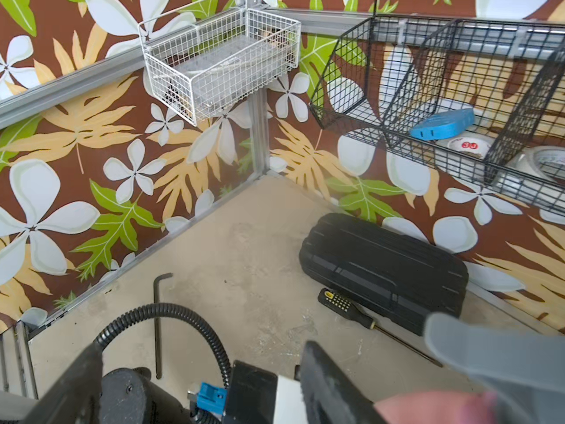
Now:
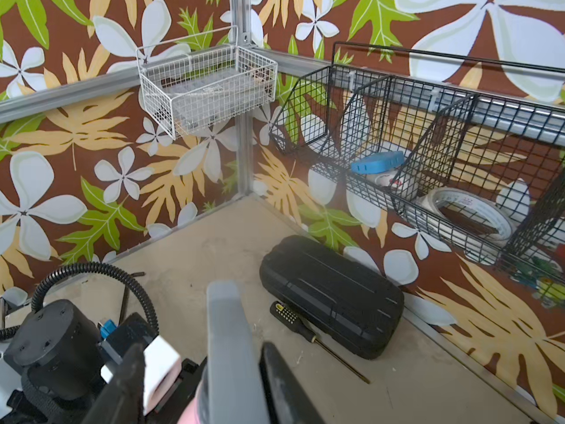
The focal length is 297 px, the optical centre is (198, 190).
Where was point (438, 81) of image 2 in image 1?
[519, 18]
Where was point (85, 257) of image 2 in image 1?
[104, 264]
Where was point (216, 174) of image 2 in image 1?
[231, 156]
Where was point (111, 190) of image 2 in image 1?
[124, 189]
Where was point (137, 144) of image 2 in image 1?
[147, 134]
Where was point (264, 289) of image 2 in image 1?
[307, 276]
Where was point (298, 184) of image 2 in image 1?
[325, 156]
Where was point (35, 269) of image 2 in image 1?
[51, 285]
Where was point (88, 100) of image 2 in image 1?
[89, 92]
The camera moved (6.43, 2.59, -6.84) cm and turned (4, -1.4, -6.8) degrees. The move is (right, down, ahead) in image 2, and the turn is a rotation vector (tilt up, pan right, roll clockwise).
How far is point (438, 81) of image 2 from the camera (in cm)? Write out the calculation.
In image 1: (519, 18)
Lens distortion: small, but non-square pixels can throw off triangulation
Estimated depth ≈ 42.0 cm
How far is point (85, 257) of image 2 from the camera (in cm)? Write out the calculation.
In image 1: (104, 264)
Lens distortion: small
With the camera's turn undone = (104, 264) rotated by (-4, 1.4, 6.8) degrees = (101, 274)
Parallax in y = 274 - 257 = 17 px
Pixels from centre = 274 - 190 = 84 px
Depth = (focal length × move down - pixels from centre × move ahead) / parallax = (297 × 2.59 - 84 × (-6.84)) / 17 = (769.23 - (-574.56)) / 17 = 1343.79 / 17 = 79.0 cm
